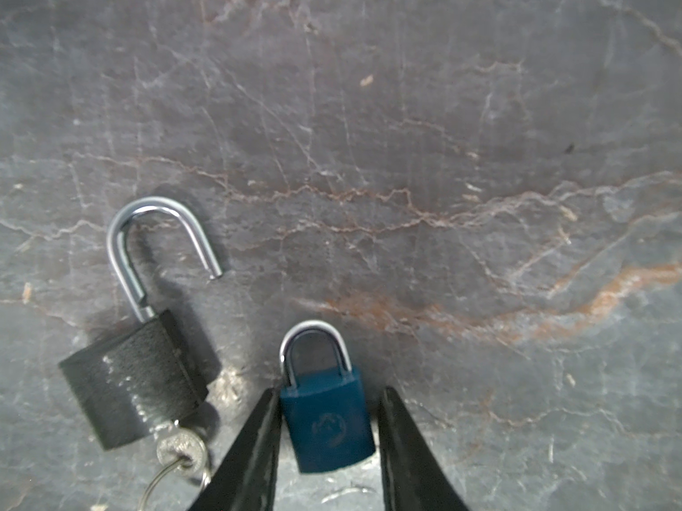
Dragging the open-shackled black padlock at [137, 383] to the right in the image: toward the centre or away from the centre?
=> toward the centre
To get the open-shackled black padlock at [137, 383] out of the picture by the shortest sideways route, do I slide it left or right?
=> left
